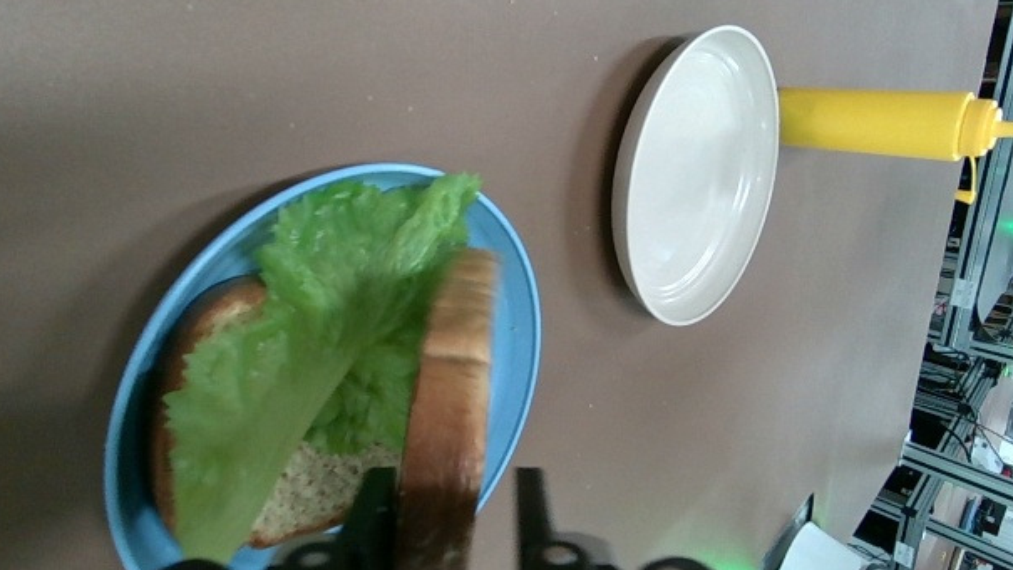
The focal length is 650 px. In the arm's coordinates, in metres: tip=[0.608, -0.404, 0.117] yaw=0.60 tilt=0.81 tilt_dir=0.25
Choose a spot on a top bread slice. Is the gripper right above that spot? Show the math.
Top bread slice: at (451, 403)
Spot straight below the gripper: (314, 402)
Gap right in the image ≈ 0.002 m
Gap up in the image ≈ 0.028 m
Image right, in the arm's axes = (cos(yaw), sin(yaw)) = (cos(0.60), sin(0.60)) = (0.825, 0.565)
Image up, in the arm's axes = (-sin(yaw), cos(yaw)) = (-0.565, 0.825)
Move = gap right * image right + gap up * image up = 0.002 * (0.825, 0.565) + 0.028 * (-0.565, 0.825) = (-0.014, 0.024) m
New position = tip + move = (0.608, -0.404) + (-0.014, 0.024) = (0.594, -0.380) m
Distance to move = sqrt((-0.014)^2 + 0.024^2) = 0.028 m
Lined up (within 0.02 m)? 0.028 >= 0.02, so no
